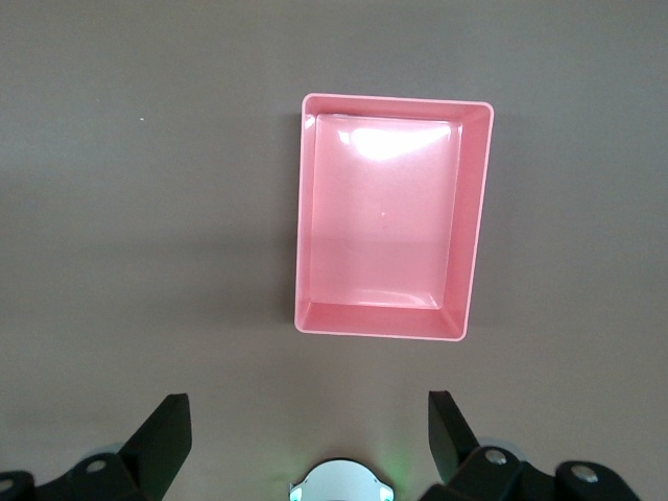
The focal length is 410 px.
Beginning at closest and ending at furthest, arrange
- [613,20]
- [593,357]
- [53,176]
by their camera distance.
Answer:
[613,20] < [53,176] < [593,357]

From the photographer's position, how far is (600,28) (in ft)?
1.870

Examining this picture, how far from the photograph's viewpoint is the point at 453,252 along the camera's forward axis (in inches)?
24.56

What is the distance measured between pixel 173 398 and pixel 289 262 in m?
0.504

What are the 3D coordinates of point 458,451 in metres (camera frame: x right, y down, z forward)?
(0.035, 0.056, 0.113)

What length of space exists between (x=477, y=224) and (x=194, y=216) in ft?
1.396

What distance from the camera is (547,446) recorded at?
711 mm

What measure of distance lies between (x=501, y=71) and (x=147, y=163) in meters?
0.551

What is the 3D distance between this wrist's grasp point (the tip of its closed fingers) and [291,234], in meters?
0.490

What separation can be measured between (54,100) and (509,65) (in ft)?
2.240

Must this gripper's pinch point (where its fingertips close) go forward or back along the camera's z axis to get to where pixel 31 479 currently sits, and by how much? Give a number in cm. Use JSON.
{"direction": "back", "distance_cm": 6.0}

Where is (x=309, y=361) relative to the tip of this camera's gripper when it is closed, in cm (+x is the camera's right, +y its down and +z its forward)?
(-3.5, 12.6, 52.2)

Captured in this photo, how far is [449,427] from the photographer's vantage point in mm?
121

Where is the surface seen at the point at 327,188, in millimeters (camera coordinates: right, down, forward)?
(-14, -99, 628)

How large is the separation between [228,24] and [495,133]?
1.392 feet

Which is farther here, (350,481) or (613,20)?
(350,481)

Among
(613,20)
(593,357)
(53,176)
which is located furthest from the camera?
(593,357)

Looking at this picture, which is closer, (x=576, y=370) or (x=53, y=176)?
(x=53, y=176)

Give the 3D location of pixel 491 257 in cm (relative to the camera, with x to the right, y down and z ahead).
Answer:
(24.7, 0.8, 64.2)

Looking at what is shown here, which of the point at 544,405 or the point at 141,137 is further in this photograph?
the point at 544,405

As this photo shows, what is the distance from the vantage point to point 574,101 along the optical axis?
59.1 centimetres

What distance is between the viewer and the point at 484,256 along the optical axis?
642mm

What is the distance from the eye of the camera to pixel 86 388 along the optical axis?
707 mm

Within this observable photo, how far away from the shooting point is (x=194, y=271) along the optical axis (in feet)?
2.160

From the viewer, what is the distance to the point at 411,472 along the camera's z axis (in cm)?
72.6

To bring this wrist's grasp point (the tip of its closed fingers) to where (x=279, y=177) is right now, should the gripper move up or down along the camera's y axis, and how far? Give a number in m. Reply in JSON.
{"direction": "up", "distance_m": 0.174}

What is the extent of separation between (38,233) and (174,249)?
0.741ft
